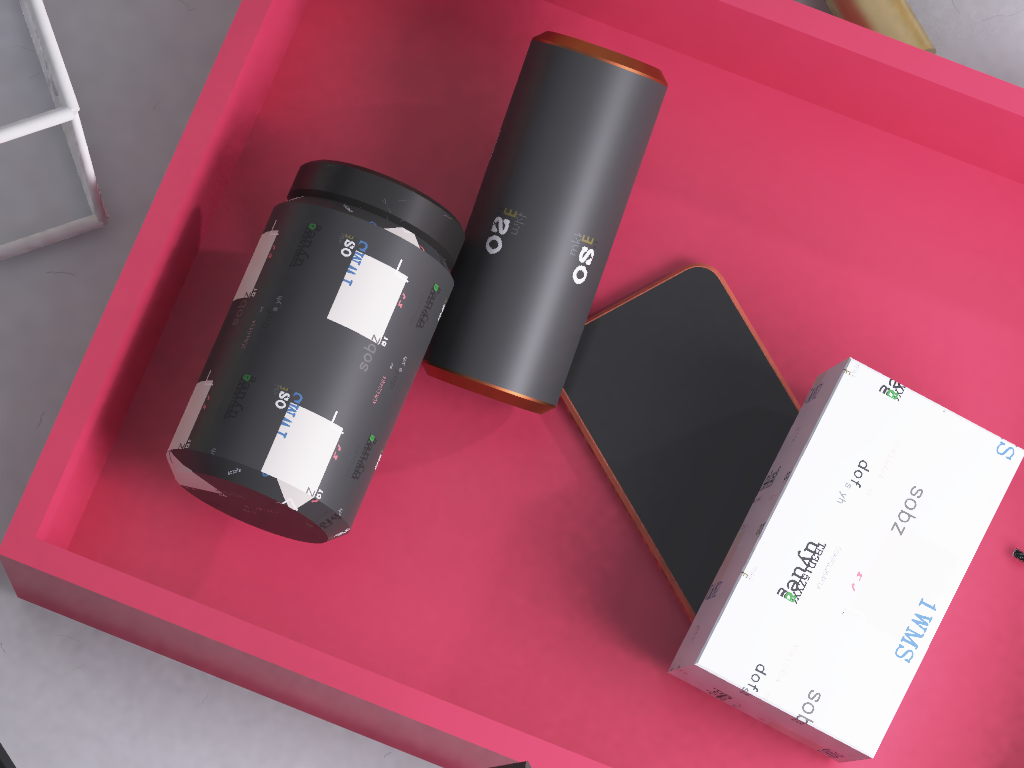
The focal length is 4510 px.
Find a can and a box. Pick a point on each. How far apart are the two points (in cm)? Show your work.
Can: pixel (545, 221), depth ~ 163.7 cm
Box: pixel (847, 562), depth ~ 159.8 cm
Offset in the image plane ~ 16.2 cm
Depth offset = 163.7 - 159.8 = 3.9 cm
Straight-line distance = sqrt(offset in the image plane**2 + depth offset**2) = sqrt(16.2**2 + 3.9**2) = 16.7 cm
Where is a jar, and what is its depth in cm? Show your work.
Pixel: (318, 352)
Edge pixels: (245, 522), (392, 178)
Apparent span = sqrt((392 - 245)**2 + (522 - 178)**2) = 374 px
Physical span ~ 13.7 cm
Depth = focal length * physical span / apparent span = 4510 * 13.7 / 374 = 165.2 cm
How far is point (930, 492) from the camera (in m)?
1.605
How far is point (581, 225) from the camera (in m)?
1.641
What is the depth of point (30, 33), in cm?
172.4
